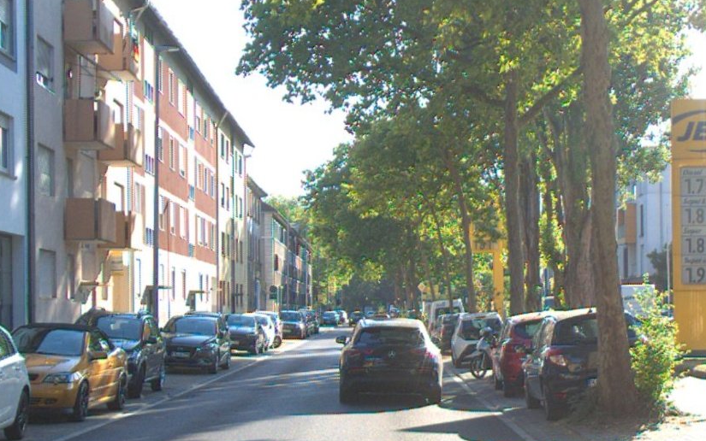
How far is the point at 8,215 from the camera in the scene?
33875 mm

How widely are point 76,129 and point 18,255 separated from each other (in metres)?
5.65

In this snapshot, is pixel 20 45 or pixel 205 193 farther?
pixel 205 193

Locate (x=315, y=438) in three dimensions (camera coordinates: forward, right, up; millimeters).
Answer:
(16598, -450, -2508)

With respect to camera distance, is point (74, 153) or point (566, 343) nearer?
point (566, 343)

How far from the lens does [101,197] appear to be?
45.9 meters

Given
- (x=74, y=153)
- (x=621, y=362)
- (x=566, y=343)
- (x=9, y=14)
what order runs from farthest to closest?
(x=74, y=153) → (x=9, y=14) → (x=566, y=343) → (x=621, y=362)

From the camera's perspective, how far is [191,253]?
6766 centimetres

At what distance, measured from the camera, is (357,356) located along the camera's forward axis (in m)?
23.1

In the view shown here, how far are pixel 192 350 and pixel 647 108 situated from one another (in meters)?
17.5

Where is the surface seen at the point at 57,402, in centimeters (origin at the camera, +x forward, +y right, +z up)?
(2021, -429, -253)

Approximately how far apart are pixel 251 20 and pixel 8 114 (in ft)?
20.6

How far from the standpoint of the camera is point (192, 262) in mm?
67519

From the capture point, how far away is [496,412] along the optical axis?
22.1 meters

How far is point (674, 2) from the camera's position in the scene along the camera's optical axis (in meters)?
29.9

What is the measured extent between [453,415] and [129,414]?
559cm

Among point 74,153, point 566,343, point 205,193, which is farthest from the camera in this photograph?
point 205,193

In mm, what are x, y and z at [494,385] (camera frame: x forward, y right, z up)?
(29141, 3003, -3350)

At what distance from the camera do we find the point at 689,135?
3277cm

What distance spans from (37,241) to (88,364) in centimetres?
1577

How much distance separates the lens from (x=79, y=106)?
40.0 m

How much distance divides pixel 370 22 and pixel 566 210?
20.1 metres

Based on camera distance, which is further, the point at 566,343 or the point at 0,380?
the point at 566,343
